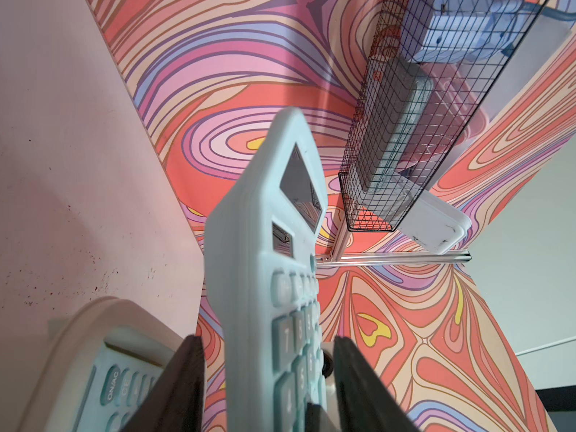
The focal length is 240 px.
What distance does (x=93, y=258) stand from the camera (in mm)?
294

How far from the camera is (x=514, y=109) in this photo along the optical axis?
0.520 meters

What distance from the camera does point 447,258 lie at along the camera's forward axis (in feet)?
2.988

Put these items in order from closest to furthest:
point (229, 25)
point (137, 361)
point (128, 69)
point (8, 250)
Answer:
1. point (137, 361)
2. point (8, 250)
3. point (229, 25)
4. point (128, 69)

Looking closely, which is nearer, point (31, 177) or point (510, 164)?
point (31, 177)

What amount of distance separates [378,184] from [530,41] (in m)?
0.196

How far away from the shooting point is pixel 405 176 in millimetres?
393

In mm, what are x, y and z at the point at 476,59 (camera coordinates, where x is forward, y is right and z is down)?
(240, 183, -143)

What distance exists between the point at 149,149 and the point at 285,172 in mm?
441

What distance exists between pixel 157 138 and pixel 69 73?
0.227m

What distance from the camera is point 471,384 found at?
2.228ft

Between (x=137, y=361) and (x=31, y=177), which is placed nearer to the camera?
(x=137, y=361)

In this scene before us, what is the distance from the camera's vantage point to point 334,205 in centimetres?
69.6

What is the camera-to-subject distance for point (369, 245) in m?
0.858

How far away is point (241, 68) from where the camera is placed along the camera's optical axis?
0.404 metres

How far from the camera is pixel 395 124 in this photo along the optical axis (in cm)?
28.9

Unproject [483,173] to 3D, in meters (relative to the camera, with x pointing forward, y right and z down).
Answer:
(0.655, 0.517, -0.105)

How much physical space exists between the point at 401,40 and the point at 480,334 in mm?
854

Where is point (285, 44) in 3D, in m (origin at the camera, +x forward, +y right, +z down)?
(0.384, -0.004, -0.255)

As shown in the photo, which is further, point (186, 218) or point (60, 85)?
point (186, 218)

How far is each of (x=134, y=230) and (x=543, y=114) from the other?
33.28 inches

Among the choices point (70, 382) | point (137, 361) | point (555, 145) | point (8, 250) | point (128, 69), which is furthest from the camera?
point (555, 145)

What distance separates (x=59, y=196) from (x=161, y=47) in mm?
259
